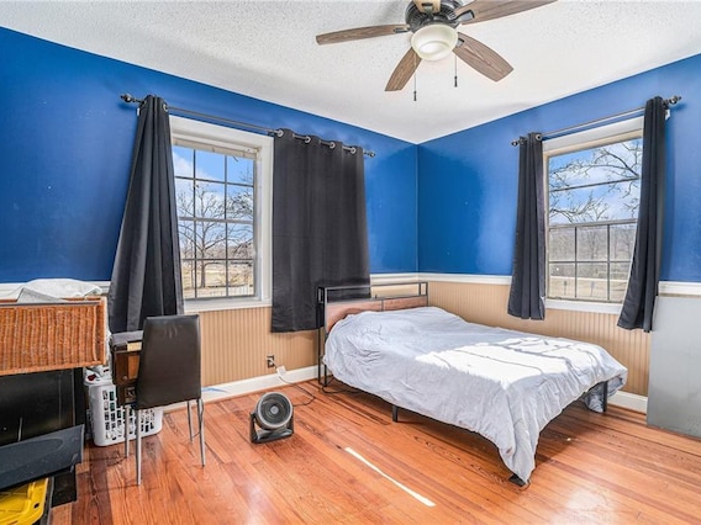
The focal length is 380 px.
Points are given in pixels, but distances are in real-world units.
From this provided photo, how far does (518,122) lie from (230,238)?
302cm

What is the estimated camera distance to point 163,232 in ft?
9.55

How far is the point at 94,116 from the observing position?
276cm

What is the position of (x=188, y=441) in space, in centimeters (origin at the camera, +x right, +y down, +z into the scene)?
(-108, 120, 256)

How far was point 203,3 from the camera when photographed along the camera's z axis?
87.9 inches

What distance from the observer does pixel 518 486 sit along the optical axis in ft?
6.48

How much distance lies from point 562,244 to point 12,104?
436 cm

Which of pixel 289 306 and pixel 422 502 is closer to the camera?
pixel 422 502

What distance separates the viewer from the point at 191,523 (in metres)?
1.75

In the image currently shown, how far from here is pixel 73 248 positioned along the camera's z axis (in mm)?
2673

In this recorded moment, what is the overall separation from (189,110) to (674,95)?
372 centimetres

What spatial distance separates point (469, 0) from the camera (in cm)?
212

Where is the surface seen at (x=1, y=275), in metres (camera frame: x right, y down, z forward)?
(-2.18, 0.08, 2.44)

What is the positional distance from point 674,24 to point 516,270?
207cm

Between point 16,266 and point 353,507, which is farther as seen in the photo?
point 16,266

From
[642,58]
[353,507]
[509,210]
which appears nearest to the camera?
[353,507]

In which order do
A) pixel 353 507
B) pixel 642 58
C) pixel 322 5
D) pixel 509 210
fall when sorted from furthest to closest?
pixel 509 210 > pixel 642 58 > pixel 322 5 > pixel 353 507

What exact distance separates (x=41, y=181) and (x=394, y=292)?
3315mm

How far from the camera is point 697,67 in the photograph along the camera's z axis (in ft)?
8.60

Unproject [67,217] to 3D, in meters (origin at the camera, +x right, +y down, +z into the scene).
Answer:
(-1.94, -0.31, 2.65)

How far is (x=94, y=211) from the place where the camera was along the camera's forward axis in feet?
9.03

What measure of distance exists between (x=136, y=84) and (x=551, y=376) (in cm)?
356

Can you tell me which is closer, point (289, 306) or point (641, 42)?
point (641, 42)
